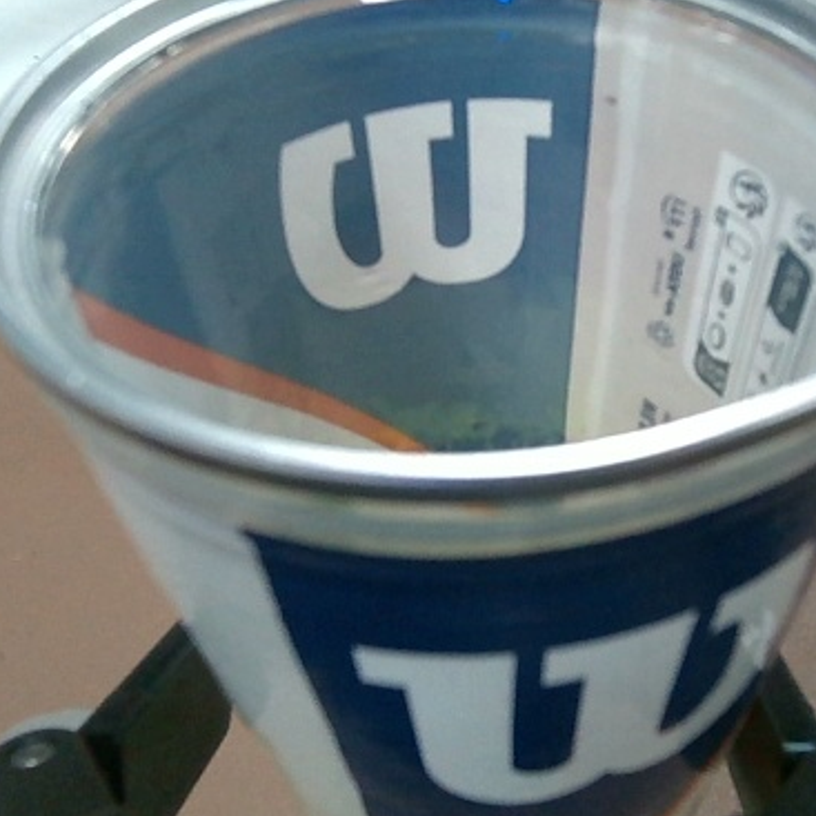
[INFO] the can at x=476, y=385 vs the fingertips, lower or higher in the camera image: higher
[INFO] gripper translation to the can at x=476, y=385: 0.1 in to the right, 2.2 in up, 0.4 in back
